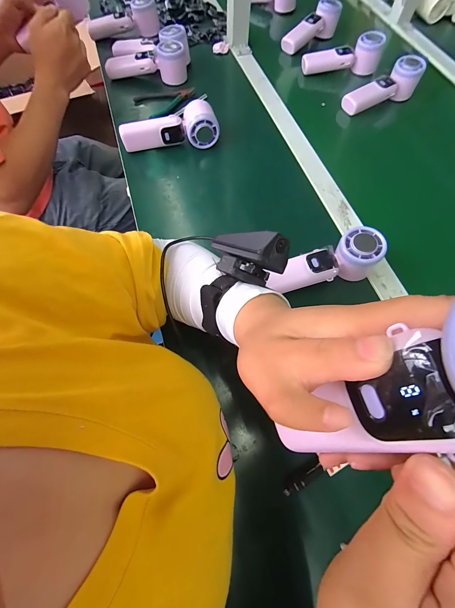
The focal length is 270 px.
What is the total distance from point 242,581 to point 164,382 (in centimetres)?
29.7

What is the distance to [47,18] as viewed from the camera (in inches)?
17.83

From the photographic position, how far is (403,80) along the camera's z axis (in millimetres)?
536

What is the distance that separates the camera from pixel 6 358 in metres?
0.15

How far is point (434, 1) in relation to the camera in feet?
2.16

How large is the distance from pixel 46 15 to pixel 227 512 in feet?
2.49

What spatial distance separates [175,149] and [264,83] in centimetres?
26.2

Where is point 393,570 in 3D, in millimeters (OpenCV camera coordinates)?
(54, 87, 88)

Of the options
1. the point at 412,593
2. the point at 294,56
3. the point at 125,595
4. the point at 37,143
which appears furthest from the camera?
the point at 294,56

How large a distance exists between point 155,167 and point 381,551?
54.5 centimetres

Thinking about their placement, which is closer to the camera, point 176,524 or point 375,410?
point 375,410

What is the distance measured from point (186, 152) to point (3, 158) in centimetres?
30.5

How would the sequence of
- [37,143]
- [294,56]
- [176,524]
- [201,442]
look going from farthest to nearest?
[294,56] → [37,143] → [201,442] → [176,524]

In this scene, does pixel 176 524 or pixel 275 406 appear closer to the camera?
pixel 275 406

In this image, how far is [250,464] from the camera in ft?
1.38

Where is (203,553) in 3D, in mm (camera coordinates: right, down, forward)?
(-17, 176, 190)

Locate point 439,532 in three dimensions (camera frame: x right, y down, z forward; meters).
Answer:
(0.068, 0.073, 0.087)

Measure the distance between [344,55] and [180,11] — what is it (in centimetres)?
43.0

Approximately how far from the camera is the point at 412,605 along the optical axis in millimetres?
84

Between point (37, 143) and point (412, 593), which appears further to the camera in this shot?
point (37, 143)

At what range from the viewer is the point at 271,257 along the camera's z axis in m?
0.20

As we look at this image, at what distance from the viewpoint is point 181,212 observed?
44.4cm

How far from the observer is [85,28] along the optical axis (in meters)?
0.61
